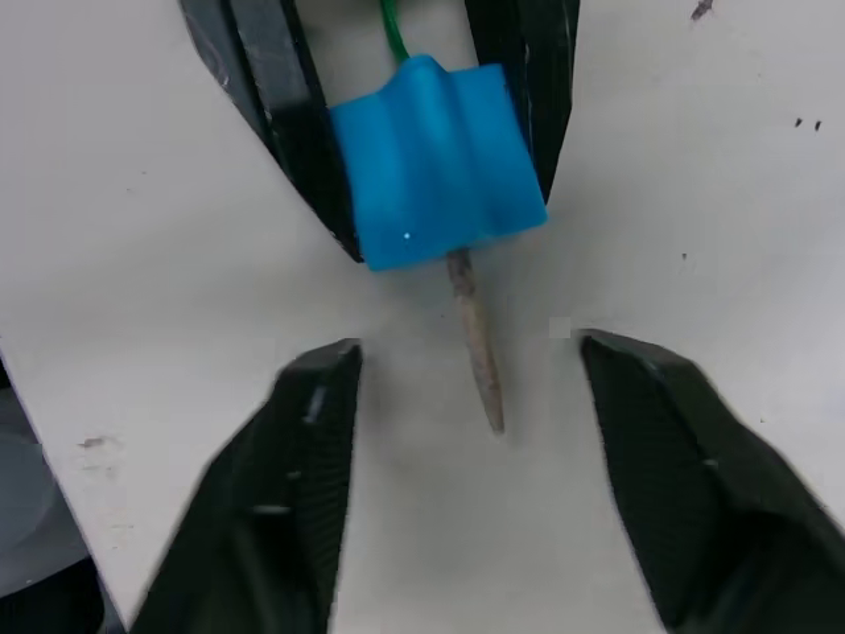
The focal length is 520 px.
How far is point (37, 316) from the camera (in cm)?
10.7
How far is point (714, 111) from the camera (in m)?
0.11
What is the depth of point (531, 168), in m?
0.09
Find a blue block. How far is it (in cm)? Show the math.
Position in the image: (432, 145)
Opposite edges: (402, 65), (459, 245)
Span in the image = √((459 - 402)² + (245 - 65)²) = 189 px
Actual span ≈ 3.1 cm
Depth = focal length · actual span / span in the image = 520 · 3.1 / 189 = 8.5 cm
